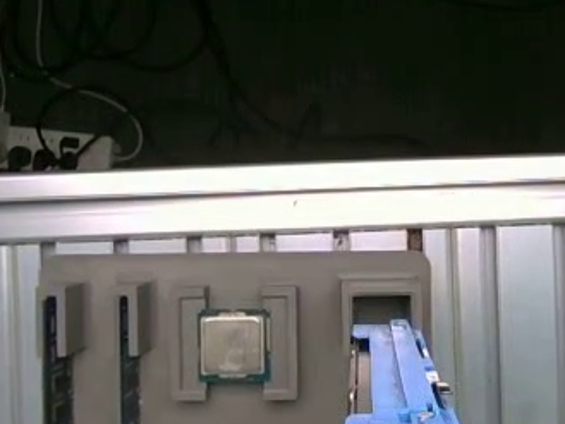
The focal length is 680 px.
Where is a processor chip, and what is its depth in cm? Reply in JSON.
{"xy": [230, 345], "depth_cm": 34.9}
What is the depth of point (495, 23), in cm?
120.3
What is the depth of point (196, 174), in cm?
36.7
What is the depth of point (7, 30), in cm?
119.2
